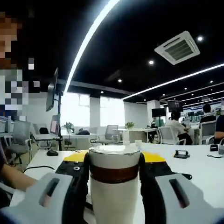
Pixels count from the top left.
(1) Estimate the camera's range to the surface at 63,108.
Solution: That's 14.1 feet.
(2) I'd like to know the distance between the surface at 63,108 and the surface at 81,32.
Solution: The distance is about 11.6 feet.
(3) Can you tell how much farther the camera is from the surface at 37,101 than from the surface at 67,57?
Solution: 3.7 feet, approximately.
(4) Of the surface at 166,167 and the surface at 147,63, which is a longer way from the camera?
Solution: The surface at 147,63 is further away.
(5) Between the surface at 181,76 and the surface at 81,32, what's closest to the camera?
Solution: The surface at 81,32 is the nearer one.
(6) How far is the surface at 37,101 from the surface at 67,57?
Solution: Just about 8.5 feet.
(7) The surface at 181,76 is how far from the surface at 166,167?
Solution: About 14.3 feet.
